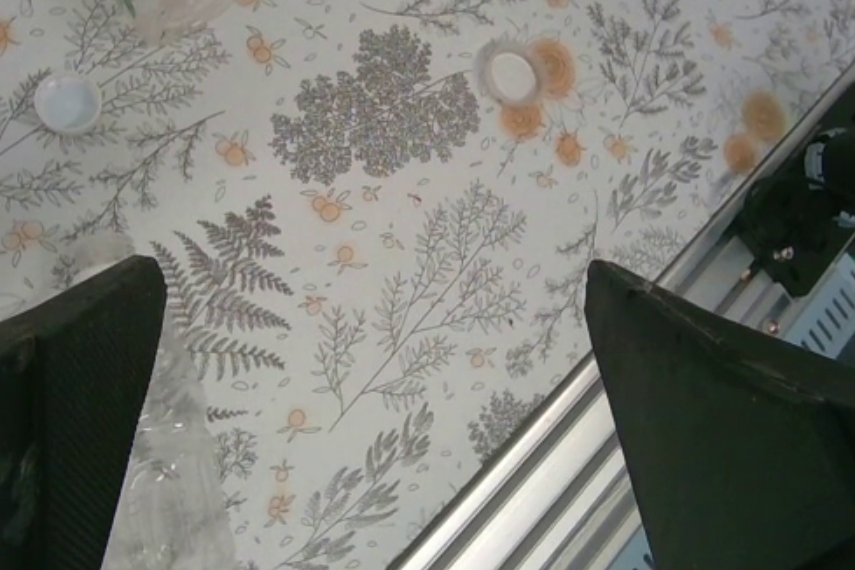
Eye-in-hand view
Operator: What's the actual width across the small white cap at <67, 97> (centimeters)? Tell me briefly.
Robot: The width of the small white cap at <67, 97> is 3.1 centimeters.
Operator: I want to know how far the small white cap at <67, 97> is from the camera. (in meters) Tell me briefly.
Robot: Along the camera's viewing axis, the small white cap at <67, 97> is 0.338 meters out.
